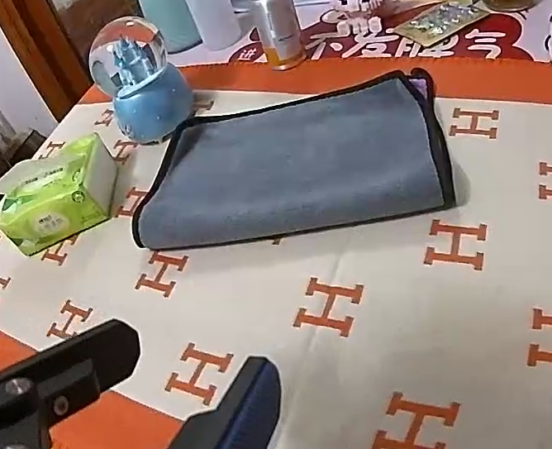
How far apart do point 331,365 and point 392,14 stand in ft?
1.641

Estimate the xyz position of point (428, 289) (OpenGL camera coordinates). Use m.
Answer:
(0.110, -0.048, -0.354)

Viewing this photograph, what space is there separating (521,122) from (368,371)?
27.7cm

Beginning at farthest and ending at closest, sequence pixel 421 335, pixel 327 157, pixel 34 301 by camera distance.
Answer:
1. pixel 34 301
2. pixel 327 157
3. pixel 421 335

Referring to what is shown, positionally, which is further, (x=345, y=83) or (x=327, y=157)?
(x=345, y=83)

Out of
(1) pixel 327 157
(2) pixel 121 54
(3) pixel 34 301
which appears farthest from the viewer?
(2) pixel 121 54

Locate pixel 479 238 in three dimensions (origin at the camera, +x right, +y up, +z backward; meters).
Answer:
(0.155, -0.011, -0.365)

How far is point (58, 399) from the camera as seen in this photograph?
0.119 meters

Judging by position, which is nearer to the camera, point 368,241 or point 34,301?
point 368,241

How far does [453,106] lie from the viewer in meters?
0.475

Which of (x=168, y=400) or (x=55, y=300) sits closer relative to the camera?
(x=168, y=400)

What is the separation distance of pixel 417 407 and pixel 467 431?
3.6 centimetres

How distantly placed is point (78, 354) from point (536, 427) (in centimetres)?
26.4

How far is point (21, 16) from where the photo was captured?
1258 millimetres

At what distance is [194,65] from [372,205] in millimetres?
431

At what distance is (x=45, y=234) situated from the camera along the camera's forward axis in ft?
1.778

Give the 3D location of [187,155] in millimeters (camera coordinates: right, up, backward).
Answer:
(-99, 74, -548)

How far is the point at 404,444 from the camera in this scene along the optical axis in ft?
0.950

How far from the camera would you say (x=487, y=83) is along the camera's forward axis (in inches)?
19.01

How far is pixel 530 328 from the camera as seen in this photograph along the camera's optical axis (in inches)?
11.97

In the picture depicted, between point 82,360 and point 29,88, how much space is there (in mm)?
1632

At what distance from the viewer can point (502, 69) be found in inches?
19.28

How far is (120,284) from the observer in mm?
474
